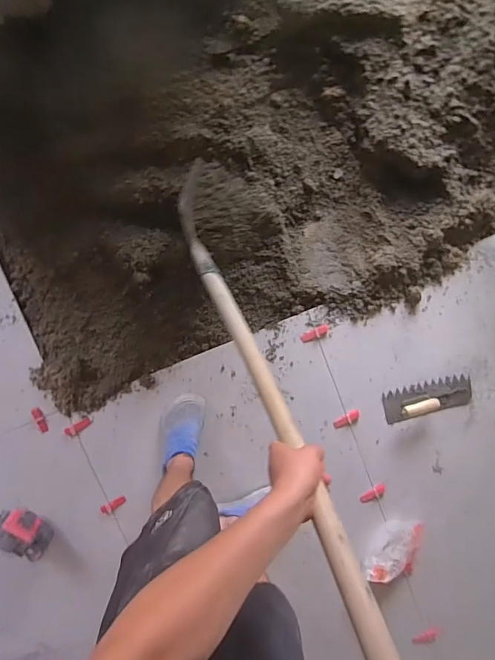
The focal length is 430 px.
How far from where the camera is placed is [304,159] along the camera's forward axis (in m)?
1.258

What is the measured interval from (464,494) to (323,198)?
1067 millimetres

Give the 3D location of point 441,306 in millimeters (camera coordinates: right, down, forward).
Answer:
(594, -71, 1313)

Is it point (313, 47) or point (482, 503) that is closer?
point (313, 47)

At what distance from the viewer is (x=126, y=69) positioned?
118.9cm

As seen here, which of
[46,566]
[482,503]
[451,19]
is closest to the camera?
[451,19]

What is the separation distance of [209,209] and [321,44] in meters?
0.559

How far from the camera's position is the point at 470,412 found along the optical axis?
137.0 centimetres

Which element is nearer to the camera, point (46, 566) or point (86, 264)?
point (86, 264)

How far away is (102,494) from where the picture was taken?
123.9 cm

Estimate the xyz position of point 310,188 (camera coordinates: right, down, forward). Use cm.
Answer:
(18.8, -42.1, 127.2)

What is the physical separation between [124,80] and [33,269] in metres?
0.589

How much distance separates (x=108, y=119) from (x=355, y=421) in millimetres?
1133

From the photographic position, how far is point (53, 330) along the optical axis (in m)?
1.159

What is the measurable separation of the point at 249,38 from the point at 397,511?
148.5 cm

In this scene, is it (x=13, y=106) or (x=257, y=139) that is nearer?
(x=13, y=106)

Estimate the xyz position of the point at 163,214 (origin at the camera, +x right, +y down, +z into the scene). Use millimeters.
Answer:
(-234, -321, 1185)

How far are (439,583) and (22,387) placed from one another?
1.489m

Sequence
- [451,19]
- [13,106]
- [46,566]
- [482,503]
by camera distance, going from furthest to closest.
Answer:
[482,503] > [46,566] > [451,19] > [13,106]

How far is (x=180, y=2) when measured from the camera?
1.174m

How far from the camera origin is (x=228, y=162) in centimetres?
115.8

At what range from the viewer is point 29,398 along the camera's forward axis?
1.179 meters

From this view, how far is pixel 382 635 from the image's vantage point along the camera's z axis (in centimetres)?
43.9
